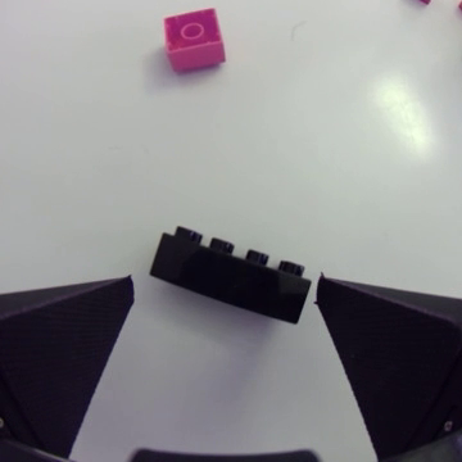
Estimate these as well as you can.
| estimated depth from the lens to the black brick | 11.1 centimetres. |
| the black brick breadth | 1.9 centimetres. |
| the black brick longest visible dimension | 6.3 centimetres. |
